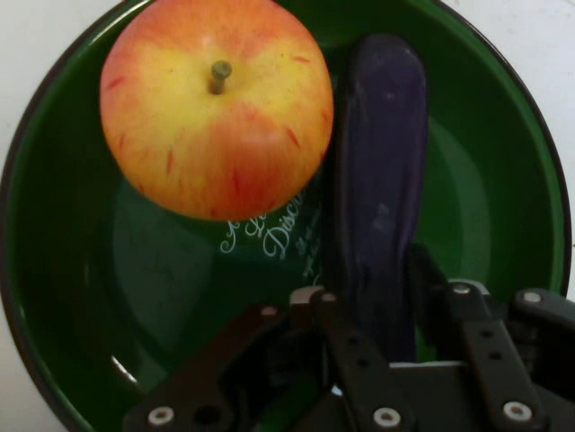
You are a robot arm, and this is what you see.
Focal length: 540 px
At which pixel can you see a green plate, and how far away, in cm? Format: JSON
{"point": [503, 225], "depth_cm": 23.5}

Estimate the camera's range to the spot at (157, 359). [cm] Format: JSON
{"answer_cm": 23.0}

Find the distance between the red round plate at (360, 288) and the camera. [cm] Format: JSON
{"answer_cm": null}

Judging from the image, how far is the spot at (252, 175) from the spot at (423, 211) in cm? Format: JSON
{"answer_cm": 10.1}

